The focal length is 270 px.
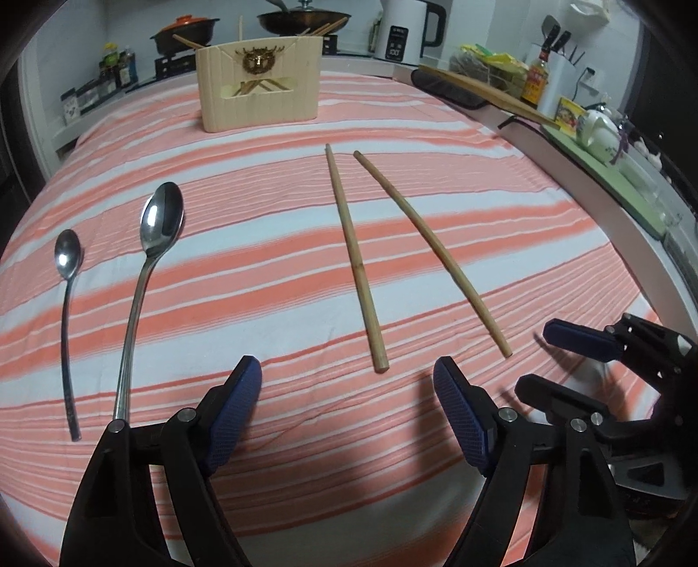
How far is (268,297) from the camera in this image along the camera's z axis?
0.482 feet

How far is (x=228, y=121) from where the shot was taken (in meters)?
0.28

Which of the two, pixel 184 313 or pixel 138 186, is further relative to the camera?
pixel 138 186

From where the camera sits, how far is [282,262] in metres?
0.16

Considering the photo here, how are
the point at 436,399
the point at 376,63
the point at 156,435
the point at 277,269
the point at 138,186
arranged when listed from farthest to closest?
the point at 376,63 > the point at 138,186 > the point at 277,269 > the point at 436,399 > the point at 156,435

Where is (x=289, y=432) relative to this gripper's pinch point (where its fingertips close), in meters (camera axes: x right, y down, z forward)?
(-0.025, 0.029, -0.025)

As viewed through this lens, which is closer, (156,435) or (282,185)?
(156,435)

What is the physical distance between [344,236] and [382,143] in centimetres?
17.6

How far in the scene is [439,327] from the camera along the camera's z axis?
0.15 meters

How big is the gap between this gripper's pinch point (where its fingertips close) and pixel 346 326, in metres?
0.02

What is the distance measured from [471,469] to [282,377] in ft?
0.34

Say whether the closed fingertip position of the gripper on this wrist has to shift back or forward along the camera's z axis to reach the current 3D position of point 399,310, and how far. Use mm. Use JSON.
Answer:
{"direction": "forward", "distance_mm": 20}

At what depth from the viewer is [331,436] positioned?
107 millimetres

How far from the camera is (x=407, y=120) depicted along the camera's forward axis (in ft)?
1.14

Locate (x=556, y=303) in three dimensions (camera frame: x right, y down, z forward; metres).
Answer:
(0.167, 0.012, 0.167)

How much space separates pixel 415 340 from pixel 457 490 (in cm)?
8.4

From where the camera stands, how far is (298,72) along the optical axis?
0.25 metres

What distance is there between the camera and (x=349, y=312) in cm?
14.7

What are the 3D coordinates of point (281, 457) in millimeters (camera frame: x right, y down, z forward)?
(-28, 74, 99)

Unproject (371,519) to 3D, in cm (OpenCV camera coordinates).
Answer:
(1.1, 9.9, 8.4)

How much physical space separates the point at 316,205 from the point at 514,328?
0.17 meters

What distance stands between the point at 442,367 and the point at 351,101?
1.493 ft

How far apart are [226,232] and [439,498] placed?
204mm

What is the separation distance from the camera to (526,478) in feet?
0.14

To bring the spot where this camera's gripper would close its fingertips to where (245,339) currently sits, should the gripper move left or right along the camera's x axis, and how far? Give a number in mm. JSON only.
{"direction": "left", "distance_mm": 51}

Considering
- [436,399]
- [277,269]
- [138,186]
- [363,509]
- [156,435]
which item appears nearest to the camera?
[156,435]

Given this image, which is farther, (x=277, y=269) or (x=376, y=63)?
(x=376, y=63)
